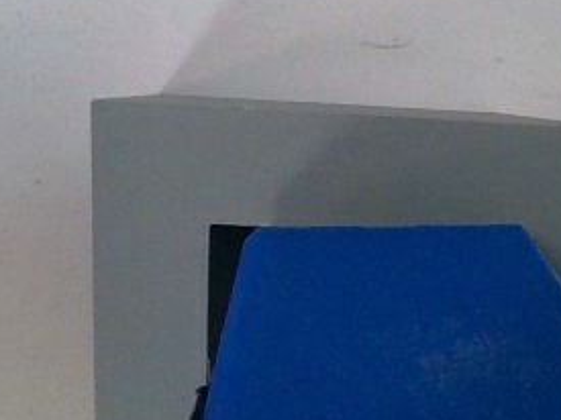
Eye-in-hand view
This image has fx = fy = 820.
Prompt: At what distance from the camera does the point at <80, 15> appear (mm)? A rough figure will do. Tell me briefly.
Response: Maybe 208 mm.

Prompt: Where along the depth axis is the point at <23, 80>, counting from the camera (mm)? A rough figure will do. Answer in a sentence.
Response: The depth is 210 mm.

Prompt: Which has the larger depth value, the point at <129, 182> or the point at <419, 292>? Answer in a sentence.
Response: The farther one is the point at <129, 182>.

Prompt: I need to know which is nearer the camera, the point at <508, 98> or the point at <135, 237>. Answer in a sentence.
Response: That's the point at <135, 237>.

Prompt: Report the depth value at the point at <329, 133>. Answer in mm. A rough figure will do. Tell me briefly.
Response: 128 mm or so.

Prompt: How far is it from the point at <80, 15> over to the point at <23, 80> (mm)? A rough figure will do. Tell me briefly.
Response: 22 mm

